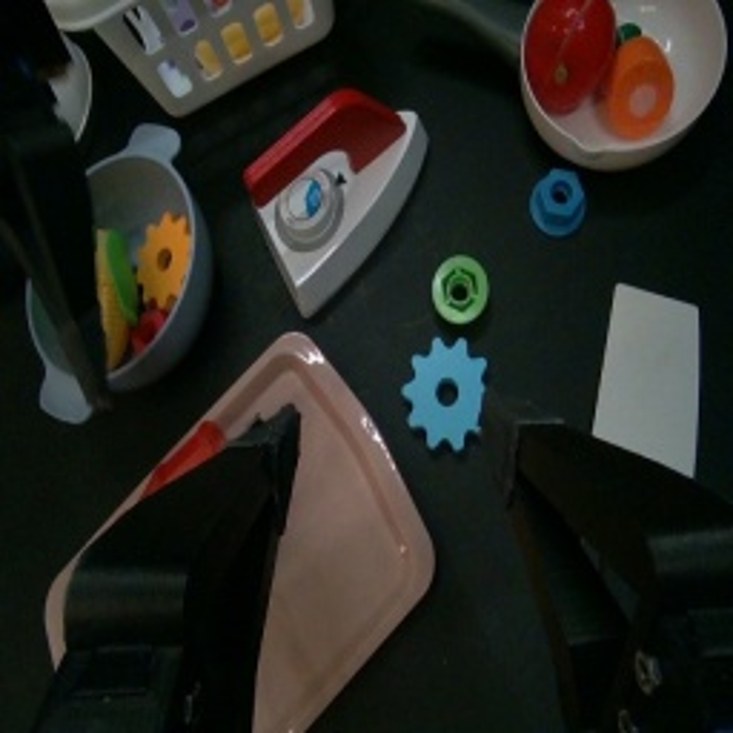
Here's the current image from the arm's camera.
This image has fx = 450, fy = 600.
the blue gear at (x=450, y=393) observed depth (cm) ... 28.7
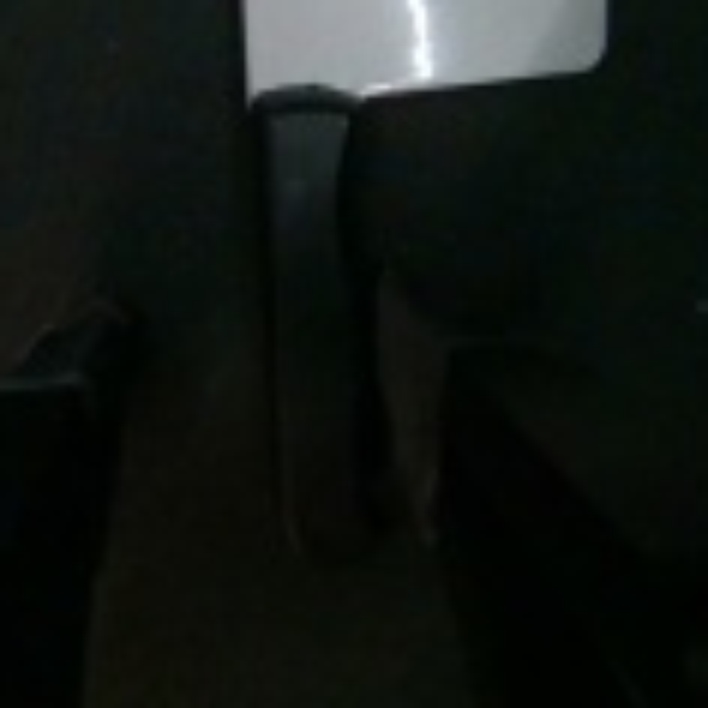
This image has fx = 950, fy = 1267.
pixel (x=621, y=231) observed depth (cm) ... 15.5
